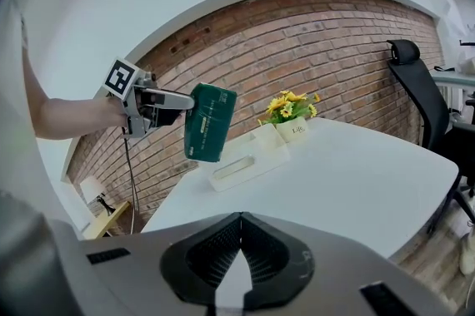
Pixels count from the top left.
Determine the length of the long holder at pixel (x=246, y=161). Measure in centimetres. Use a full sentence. Physically, the long holder at pixel (x=246, y=161) is about 23.9 cm in length.
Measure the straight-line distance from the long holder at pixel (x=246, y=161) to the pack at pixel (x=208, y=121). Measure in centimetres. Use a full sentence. The direct distance between the long holder at pixel (x=246, y=161) and the pack at pixel (x=208, y=121) works out to 15.0 cm.
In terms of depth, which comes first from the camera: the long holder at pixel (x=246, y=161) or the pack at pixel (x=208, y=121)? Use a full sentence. For the long holder at pixel (x=246, y=161) versus the pack at pixel (x=208, y=121), closer to the camera is the pack.
